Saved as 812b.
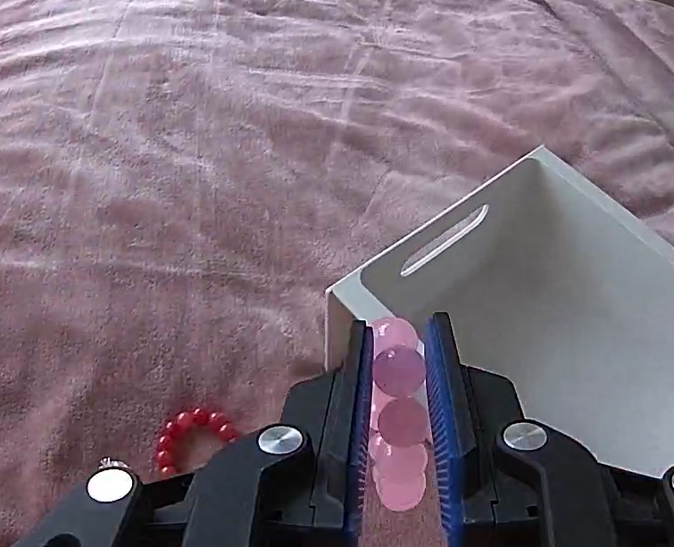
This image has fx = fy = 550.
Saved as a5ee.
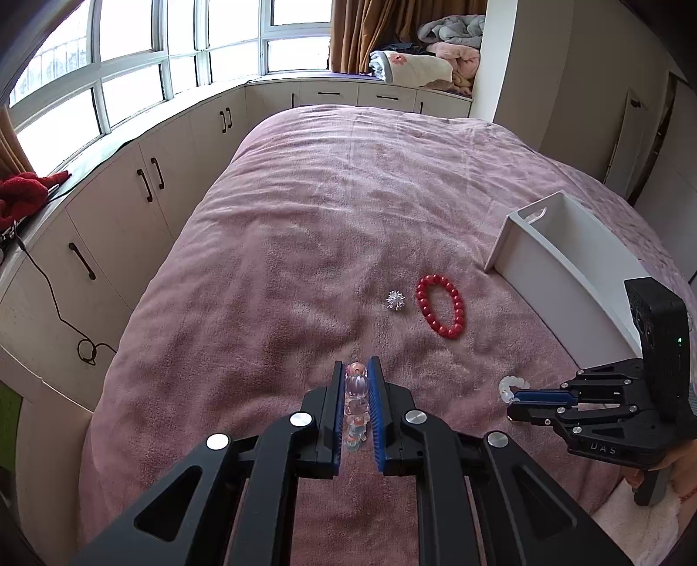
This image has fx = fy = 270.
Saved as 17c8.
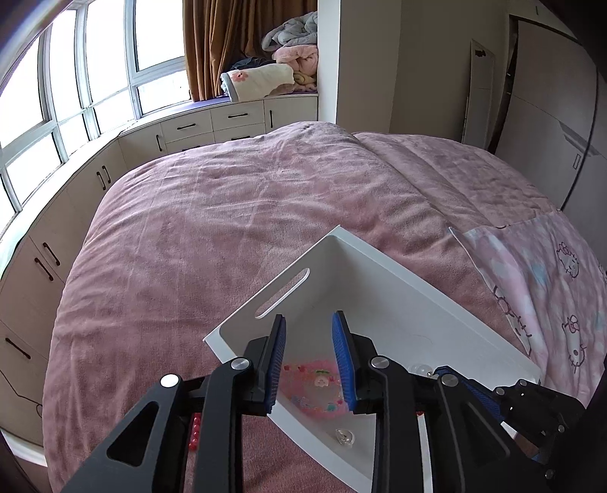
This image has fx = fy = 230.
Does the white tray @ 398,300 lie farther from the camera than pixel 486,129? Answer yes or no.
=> No.
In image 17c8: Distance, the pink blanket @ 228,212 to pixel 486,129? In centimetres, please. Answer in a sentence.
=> My estimate is 236.4 centimetres.
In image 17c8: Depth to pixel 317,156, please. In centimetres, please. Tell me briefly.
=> Roughly 50.9 centimetres from the viewpoint.
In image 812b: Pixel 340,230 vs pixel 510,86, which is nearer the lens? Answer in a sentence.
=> The closer one is pixel 340,230.
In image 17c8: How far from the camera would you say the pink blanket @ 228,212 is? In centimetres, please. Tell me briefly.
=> Approximately 42.3 centimetres.
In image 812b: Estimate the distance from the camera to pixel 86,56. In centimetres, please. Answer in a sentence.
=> I'd estimate 48.7 centimetres.
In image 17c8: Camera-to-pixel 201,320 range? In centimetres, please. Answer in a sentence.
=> The depth is 29.0 centimetres.
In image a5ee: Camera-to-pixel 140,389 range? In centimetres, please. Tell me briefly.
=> Close to 18.4 centimetres.
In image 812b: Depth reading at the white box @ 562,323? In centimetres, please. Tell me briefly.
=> Maybe 38.3 centimetres.
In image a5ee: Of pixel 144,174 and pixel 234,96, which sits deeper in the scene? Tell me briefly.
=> Pixel 234,96, I'd say.
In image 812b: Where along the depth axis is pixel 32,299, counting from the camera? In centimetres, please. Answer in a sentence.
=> It's 32.8 centimetres away.
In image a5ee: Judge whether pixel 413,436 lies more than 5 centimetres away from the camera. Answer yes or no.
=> Yes.
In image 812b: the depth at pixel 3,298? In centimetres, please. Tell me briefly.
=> 32.3 centimetres or so.
